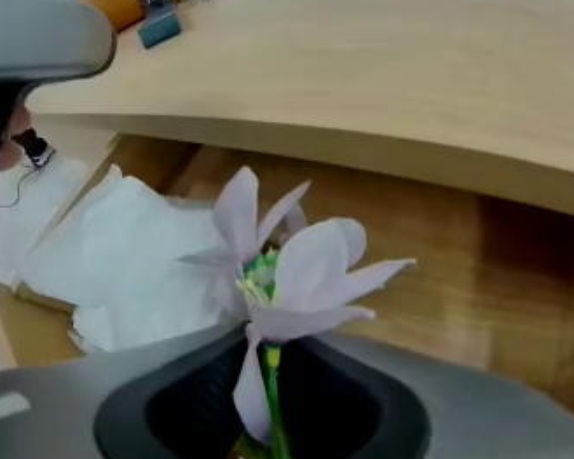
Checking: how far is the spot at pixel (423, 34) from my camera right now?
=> 97 mm.
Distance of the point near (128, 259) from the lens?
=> 123 mm.
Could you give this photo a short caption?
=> Pale flower by an open drawer
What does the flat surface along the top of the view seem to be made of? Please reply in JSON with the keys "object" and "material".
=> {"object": "flat surface", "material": "wood or wood-look laminate"}
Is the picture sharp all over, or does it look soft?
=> It looks soft overall, with the gripper parts nearest the camera especially blurry.
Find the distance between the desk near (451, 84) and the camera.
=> 72 mm.
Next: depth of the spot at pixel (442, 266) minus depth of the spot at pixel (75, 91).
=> -44 mm.
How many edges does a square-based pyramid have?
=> Eight edges
